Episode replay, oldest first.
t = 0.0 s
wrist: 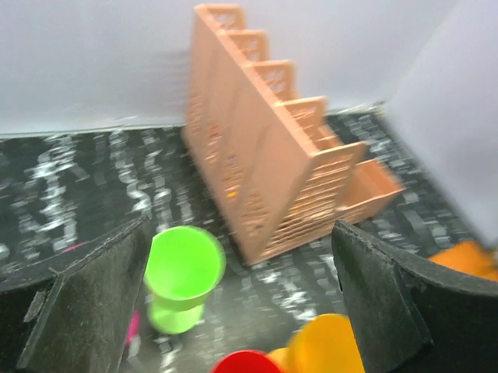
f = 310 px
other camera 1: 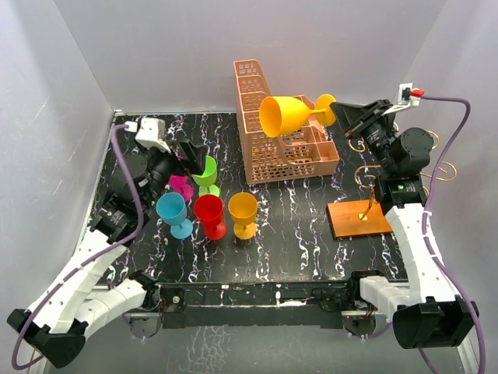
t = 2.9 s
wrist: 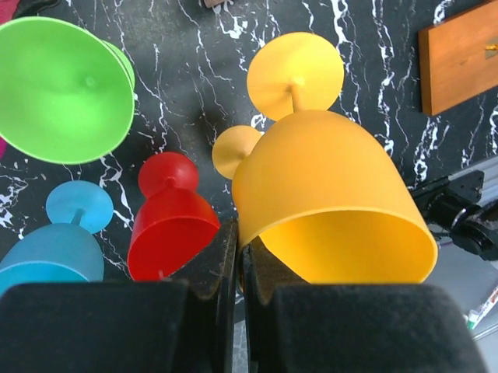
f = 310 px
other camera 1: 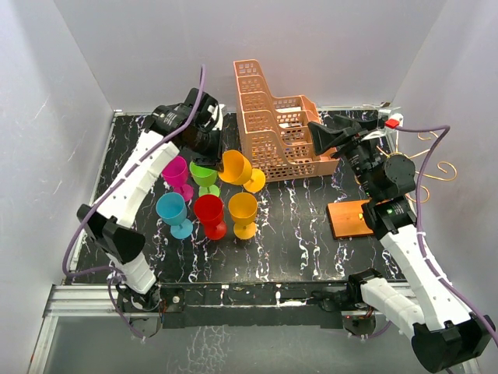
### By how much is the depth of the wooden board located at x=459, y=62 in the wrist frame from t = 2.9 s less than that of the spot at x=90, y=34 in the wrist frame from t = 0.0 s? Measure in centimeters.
8.8

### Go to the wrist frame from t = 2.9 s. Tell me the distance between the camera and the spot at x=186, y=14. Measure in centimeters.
31.9

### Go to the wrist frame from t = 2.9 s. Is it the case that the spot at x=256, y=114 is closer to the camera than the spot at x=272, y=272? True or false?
false

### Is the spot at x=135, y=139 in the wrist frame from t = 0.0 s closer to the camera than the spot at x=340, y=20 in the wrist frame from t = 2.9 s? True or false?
false

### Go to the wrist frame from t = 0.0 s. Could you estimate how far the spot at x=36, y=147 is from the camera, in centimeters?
56.3

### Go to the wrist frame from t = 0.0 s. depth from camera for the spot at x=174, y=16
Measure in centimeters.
53.3

